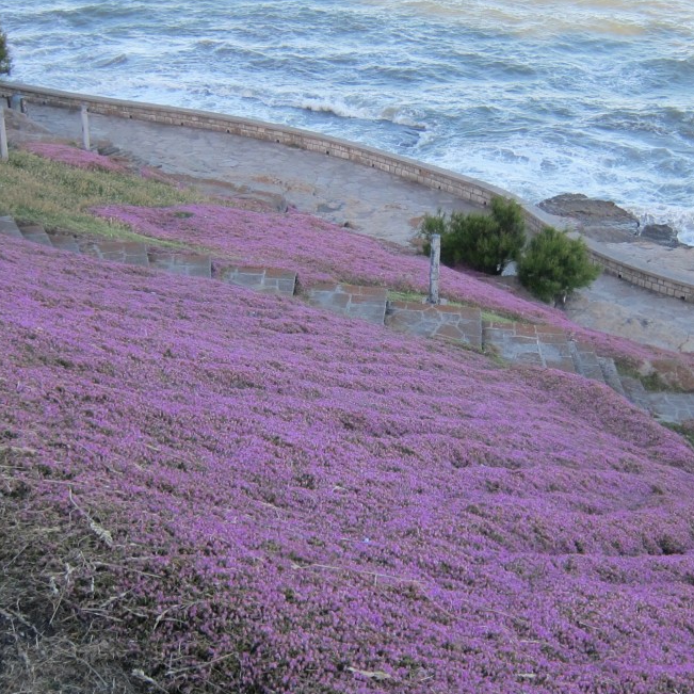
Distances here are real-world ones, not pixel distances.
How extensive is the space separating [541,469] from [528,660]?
3.02 meters

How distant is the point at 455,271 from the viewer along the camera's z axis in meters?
16.4

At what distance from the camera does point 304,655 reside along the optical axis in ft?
13.5

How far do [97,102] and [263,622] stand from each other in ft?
74.4

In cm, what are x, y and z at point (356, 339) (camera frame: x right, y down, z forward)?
(9, -7, 1015)

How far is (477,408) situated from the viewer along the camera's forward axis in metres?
8.78

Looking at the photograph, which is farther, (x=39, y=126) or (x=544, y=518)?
(x=39, y=126)

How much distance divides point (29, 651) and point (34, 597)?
12.1 inches

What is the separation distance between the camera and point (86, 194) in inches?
617

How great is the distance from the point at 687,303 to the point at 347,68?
18006 mm

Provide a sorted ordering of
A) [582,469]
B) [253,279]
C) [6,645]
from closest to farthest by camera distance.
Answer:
[6,645], [582,469], [253,279]

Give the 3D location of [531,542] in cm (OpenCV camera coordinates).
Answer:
(101, 107, 590)

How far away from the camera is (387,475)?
633 centimetres

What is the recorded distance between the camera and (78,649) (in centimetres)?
432

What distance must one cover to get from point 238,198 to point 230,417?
12859 millimetres

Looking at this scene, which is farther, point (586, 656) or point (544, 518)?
point (544, 518)

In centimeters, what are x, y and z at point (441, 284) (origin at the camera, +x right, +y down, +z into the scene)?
(125, -82, 1425)

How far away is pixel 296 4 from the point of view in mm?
40415

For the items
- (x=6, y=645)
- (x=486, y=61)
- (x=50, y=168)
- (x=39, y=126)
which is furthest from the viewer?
(x=486, y=61)

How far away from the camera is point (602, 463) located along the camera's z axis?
8247 mm

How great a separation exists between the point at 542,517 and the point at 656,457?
12.3 feet

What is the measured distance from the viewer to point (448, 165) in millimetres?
26384

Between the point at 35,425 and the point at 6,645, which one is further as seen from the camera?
the point at 35,425
